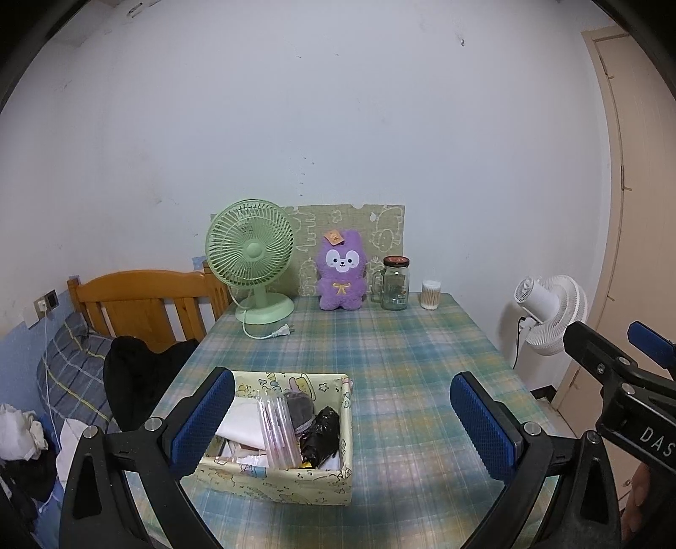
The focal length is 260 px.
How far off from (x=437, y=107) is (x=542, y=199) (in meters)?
0.511

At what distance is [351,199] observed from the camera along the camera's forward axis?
28.27 inches

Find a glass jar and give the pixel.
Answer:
[395,283]

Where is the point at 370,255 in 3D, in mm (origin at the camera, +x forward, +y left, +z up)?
(787, -90, 123)

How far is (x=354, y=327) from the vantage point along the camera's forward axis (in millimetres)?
650

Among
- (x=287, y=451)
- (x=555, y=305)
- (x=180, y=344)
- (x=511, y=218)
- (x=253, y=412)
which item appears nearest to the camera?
(x=287, y=451)

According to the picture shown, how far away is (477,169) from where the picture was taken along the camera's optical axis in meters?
0.673

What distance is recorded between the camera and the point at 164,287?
77.7cm

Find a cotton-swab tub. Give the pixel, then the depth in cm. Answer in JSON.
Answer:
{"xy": [431, 294], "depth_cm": 70.6}

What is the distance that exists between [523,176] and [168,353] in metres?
1.490

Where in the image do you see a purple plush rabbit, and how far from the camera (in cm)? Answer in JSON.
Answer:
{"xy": [341, 271], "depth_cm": 70.2}

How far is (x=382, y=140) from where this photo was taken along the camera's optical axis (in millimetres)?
647

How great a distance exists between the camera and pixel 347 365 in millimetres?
511

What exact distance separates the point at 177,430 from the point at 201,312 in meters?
0.897

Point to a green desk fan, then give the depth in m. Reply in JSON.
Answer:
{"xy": [252, 262], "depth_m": 0.562}

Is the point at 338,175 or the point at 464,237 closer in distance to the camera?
the point at 338,175

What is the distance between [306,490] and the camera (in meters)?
0.219

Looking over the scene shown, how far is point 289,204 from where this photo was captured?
71.8cm

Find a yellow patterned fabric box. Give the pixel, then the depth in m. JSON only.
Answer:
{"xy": [279, 477], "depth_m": 0.204}

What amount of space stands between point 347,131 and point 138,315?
40.10 inches

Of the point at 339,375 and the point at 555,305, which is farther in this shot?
the point at 555,305

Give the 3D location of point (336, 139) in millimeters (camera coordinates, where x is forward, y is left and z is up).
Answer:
(644, 11, 442)
